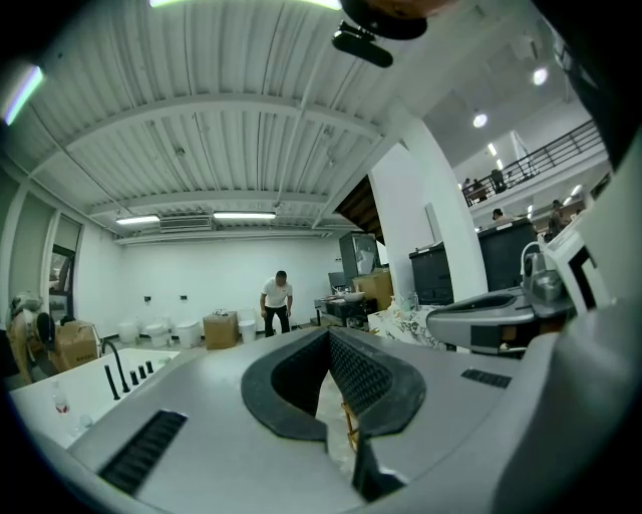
Camera distance of the spot at pixel (453, 313), in feet?
=> 0.4 feet
Camera distance of the spot at pixel (312, 182), in feet?
=> 8.3 feet
Camera distance of the spot at pixel (249, 170), in feet?
=> 6.5 feet
Camera distance of the spot at pixel (401, 315), in feet?
=> 3.5 feet
Camera distance of the spot at pixel (411, 272), in feet?
=> 5.9 feet
Camera distance of the spot at pixel (248, 267), in feet?
=> 11.5 feet
depth from camera for the spot at pixel (311, 226)
(in feet)
=> 13.4 feet
